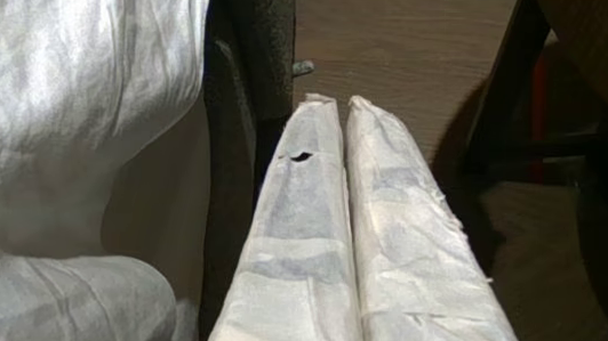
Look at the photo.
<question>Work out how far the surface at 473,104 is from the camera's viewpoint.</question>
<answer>about 94 cm</answer>
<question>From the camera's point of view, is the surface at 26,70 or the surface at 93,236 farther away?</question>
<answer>the surface at 93,236</answer>
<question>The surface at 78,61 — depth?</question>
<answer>about 21 cm</answer>
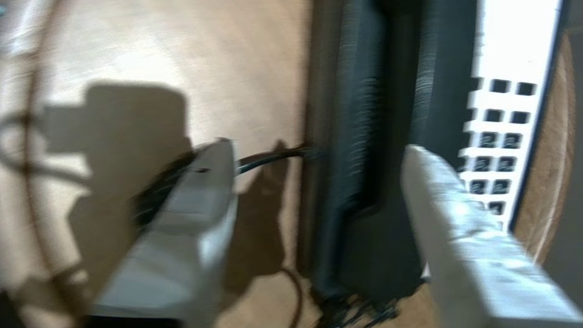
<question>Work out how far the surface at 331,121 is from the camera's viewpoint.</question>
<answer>about 21 cm</answer>
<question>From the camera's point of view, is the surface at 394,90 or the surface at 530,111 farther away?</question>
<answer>the surface at 530,111</answer>
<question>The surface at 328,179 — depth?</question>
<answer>about 22 cm</answer>
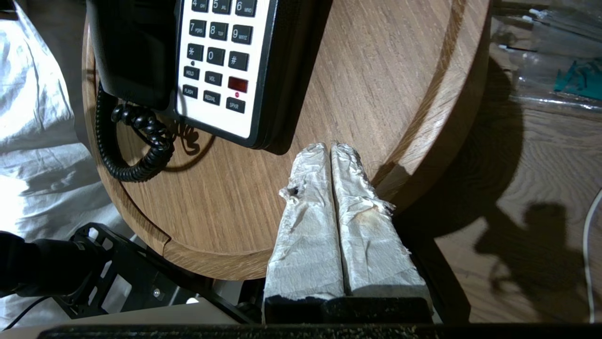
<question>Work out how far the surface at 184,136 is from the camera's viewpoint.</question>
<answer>about 26 cm</answer>
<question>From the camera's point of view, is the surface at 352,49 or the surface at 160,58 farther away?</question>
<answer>the surface at 160,58</answer>
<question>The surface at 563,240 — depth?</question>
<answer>about 58 cm</answer>
